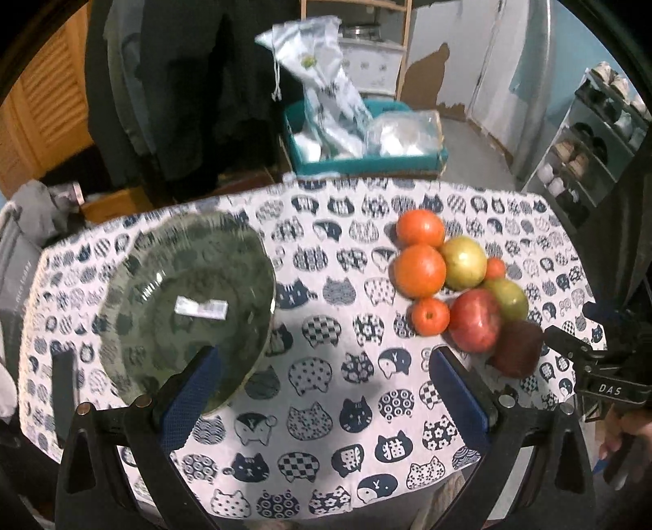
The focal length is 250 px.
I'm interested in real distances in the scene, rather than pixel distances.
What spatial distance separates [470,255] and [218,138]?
586 mm

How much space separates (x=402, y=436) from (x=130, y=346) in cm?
34.6

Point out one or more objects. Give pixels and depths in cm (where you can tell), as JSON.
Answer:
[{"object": "teal box", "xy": [359, 163], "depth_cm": 45.0}, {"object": "shoe rack", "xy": [583, 155]}, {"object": "green glass bowl", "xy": [188, 302]}]

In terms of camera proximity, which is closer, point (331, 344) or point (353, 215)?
point (331, 344)

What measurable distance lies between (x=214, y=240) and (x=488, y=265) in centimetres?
38.0

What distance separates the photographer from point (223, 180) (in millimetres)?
738

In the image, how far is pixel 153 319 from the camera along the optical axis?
10.67 inches

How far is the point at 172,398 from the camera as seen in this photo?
0.223 feet

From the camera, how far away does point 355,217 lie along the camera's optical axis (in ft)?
1.123

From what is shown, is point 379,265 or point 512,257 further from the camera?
point 512,257

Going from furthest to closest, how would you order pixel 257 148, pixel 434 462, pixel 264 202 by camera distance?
pixel 257 148 → pixel 264 202 → pixel 434 462

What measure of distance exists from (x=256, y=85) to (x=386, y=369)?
1.843ft

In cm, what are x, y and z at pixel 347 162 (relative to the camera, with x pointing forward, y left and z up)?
(44.3, -4.5, 21.6)

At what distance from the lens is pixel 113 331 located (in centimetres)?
25.5

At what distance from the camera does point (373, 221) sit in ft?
1.128

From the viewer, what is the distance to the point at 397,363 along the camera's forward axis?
9.94 inches

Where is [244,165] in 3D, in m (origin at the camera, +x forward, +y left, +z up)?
(0.686, 0.243, 0.336)

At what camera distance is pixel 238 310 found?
0.893 ft
